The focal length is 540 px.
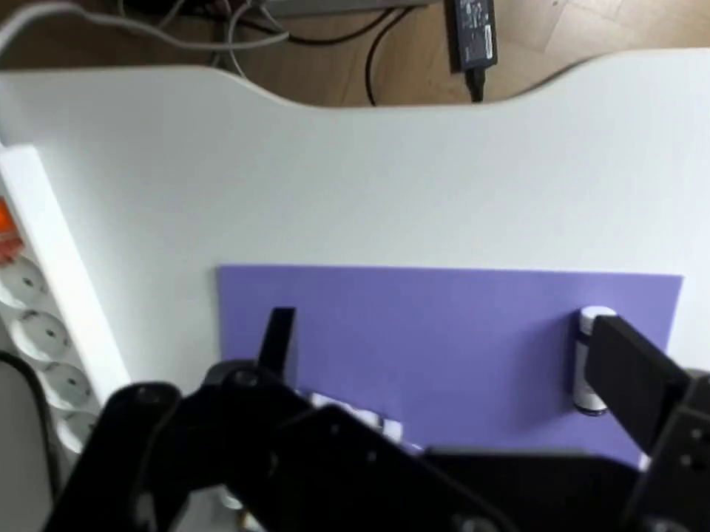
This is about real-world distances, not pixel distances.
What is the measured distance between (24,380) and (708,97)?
0.536 meters

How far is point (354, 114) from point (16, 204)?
229 mm

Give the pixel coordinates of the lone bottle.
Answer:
(584, 389)

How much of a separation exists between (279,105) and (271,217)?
7.5 cm

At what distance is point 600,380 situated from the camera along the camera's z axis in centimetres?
15.4

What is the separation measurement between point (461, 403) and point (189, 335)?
21.5 cm

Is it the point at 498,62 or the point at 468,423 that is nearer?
the point at 468,423

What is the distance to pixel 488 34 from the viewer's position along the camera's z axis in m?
1.041

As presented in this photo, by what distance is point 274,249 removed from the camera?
1.260 feet

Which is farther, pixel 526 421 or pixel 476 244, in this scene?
pixel 526 421

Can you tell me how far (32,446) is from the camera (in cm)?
45.8

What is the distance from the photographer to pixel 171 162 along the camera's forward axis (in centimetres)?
36.7

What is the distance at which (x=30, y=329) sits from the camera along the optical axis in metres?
0.392

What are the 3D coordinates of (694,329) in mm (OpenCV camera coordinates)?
(241, 45, 392)

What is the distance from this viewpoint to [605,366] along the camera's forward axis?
15.1cm

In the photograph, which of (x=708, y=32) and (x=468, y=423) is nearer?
(x=468, y=423)

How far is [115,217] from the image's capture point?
38.3cm

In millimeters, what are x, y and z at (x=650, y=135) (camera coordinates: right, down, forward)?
(187, -83, 349)
